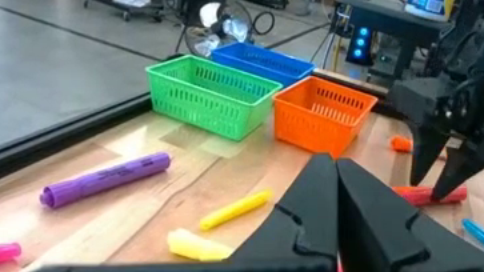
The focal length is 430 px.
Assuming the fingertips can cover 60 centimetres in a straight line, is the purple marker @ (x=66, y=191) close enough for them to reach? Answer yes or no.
Yes.

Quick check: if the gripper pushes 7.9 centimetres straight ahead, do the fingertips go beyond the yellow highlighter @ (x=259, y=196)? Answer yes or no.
No.

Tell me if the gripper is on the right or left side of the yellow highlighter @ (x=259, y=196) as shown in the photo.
right

